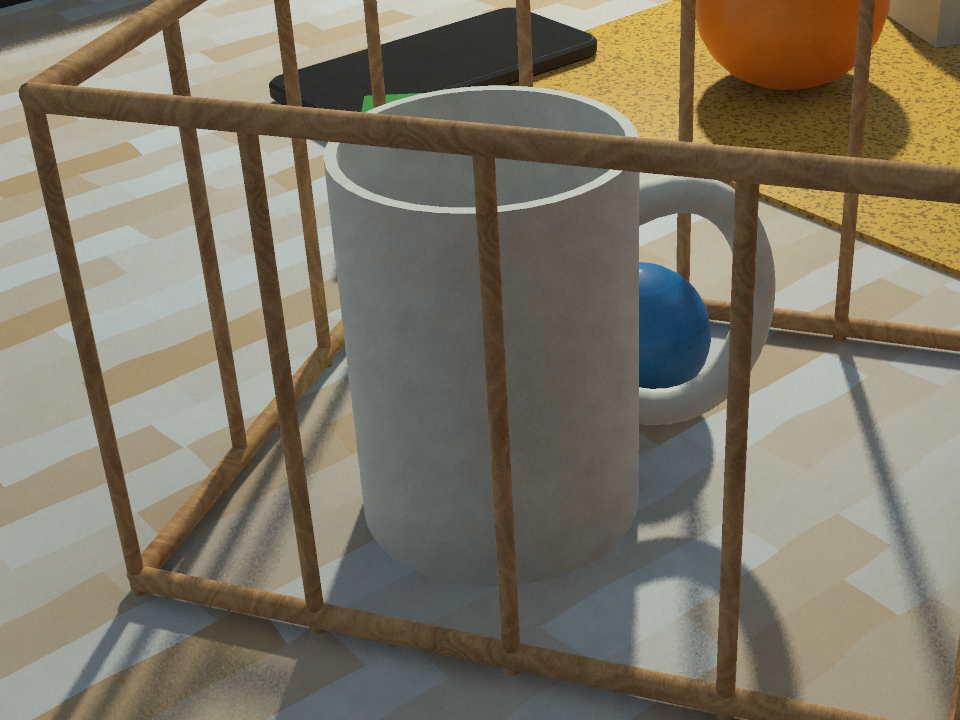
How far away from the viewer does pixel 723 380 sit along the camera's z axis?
15.90 inches

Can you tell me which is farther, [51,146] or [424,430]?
[424,430]

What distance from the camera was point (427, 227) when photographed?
338mm

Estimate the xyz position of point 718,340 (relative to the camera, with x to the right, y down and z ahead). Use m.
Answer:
(0.077, -0.006, 0.488)

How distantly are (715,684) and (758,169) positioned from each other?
131 mm

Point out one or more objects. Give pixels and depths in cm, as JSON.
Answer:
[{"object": "mug", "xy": [547, 336], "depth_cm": 35.4}]

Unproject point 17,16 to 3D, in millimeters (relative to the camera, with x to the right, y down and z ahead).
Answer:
(-248, -184, 811)

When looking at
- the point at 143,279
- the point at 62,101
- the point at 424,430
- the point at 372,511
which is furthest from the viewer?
the point at 143,279

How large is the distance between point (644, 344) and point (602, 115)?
0.254 ft

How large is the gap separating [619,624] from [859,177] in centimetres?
14.9

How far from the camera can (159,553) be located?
39.8 cm

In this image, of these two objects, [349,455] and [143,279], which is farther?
[143,279]

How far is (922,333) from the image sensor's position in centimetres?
47.2

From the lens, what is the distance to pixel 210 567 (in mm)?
402

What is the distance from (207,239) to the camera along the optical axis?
40.1cm

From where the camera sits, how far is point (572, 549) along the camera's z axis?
38.9 centimetres

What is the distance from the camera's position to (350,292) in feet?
1.203

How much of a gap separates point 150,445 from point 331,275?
11.3cm
